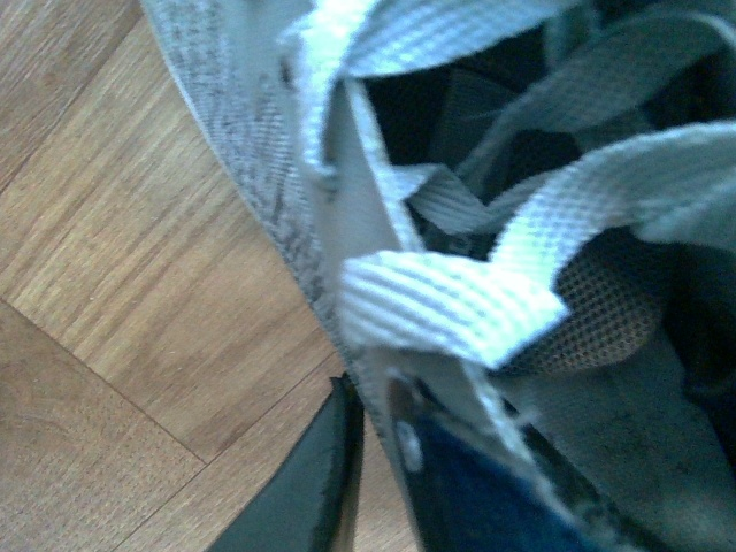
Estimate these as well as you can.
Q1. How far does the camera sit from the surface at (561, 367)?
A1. Looks like 10.7cm.

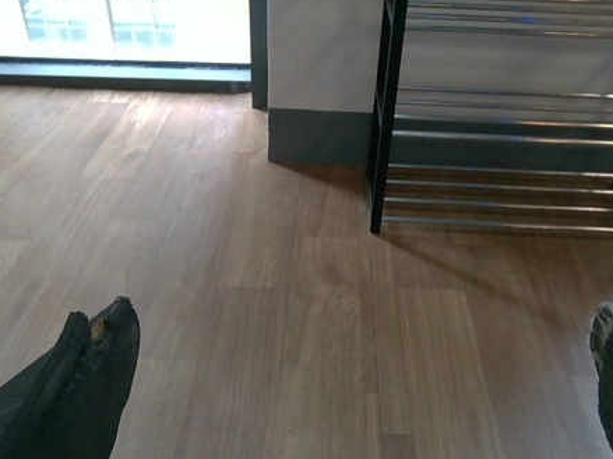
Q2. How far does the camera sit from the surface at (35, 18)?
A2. Looks like 159.7cm.

